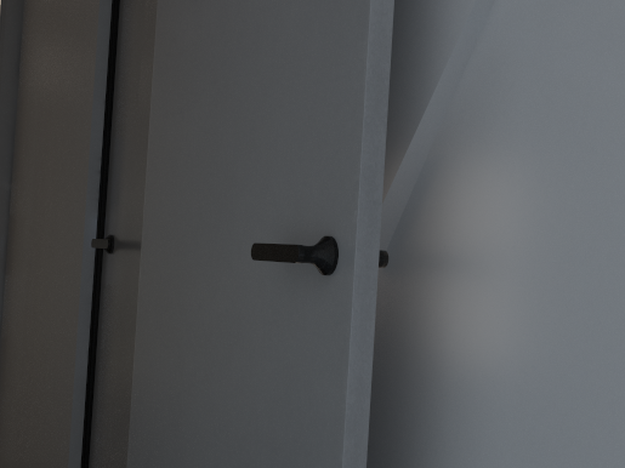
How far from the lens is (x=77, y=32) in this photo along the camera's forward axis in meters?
3.71

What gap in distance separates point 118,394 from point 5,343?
4.15ft

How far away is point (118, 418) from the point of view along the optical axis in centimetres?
323

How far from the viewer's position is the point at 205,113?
211 cm

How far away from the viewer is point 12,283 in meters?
4.31

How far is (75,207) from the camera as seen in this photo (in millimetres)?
3578

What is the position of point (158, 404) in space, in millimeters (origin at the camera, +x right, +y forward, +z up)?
(-307, 2236, -346)

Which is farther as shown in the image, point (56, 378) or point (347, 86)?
point (56, 378)

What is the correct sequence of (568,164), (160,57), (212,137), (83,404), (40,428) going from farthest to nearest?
(40,428) > (83,404) > (160,57) > (212,137) > (568,164)

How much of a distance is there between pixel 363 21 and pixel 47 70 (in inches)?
105

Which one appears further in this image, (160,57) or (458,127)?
(160,57)

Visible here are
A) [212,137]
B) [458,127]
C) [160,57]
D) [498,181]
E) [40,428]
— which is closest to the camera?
[498,181]

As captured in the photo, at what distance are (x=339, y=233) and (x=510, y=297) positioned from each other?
0.91ft

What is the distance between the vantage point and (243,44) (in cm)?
197

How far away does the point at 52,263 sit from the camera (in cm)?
379

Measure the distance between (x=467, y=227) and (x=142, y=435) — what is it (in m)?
1.01

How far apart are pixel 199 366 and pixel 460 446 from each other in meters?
0.63

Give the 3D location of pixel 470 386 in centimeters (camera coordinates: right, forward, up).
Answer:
(23, 158, -23)

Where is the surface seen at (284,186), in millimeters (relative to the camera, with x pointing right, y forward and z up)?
(-43, 1780, 79)

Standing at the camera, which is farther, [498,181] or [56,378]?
[56,378]

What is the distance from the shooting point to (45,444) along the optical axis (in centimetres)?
372

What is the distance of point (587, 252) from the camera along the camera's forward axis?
1.36m

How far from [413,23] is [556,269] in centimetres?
51
